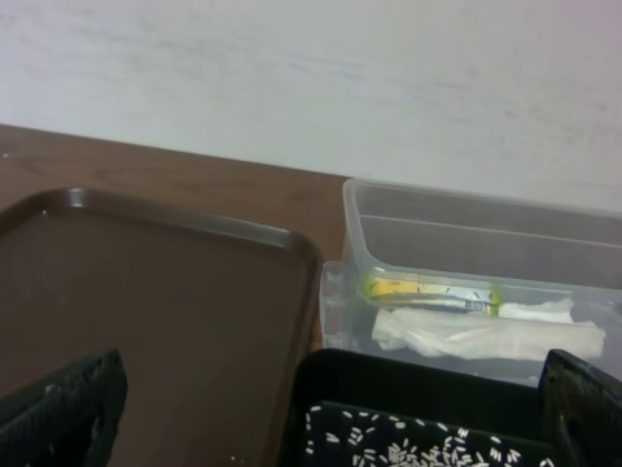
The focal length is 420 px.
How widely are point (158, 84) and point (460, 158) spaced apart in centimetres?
42.9

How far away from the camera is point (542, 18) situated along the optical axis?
505 mm

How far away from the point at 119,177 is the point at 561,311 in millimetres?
480

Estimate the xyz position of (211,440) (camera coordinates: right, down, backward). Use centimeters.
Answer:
(-5.7, 12.0, -24.6)

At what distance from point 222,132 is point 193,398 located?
0.41 m

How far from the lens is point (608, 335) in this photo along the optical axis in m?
0.31

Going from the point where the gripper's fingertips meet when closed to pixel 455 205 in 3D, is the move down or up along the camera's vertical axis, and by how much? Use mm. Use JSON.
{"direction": "up", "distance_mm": 60}

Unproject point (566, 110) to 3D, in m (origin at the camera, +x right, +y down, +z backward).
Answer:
(0.354, -0.169, -0.564)

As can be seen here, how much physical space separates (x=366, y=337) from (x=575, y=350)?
0.17 meters

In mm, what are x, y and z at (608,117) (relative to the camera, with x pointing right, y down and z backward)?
(416, -162, -566)

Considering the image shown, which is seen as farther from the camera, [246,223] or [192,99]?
[192,99]

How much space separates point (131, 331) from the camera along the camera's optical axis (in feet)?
1.01

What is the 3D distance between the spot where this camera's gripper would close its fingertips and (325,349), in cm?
17.3

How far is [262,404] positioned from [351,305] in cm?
8.7

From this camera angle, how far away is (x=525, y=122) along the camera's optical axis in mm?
573

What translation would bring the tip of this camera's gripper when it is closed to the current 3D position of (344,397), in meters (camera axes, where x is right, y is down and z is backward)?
(0.019, 0.075, -0.185)

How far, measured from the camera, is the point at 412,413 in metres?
0.28

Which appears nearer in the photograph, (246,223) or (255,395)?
(255,395)

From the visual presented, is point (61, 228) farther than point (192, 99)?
No

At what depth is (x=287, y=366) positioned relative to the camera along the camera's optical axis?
30.0cm

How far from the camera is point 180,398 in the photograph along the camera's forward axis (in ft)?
0.88

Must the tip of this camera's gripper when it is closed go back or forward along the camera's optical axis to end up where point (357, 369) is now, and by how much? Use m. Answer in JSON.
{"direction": "forward", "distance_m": 0.176}

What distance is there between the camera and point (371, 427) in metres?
0.27

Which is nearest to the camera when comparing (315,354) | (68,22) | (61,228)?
(315,354)

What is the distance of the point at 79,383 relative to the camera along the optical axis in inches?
3.20

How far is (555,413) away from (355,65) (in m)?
0.52

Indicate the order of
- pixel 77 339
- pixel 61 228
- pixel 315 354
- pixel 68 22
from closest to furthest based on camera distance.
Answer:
pixel 315 354 → pixel 77 339 → pixel 61 228 → pixel 68 22
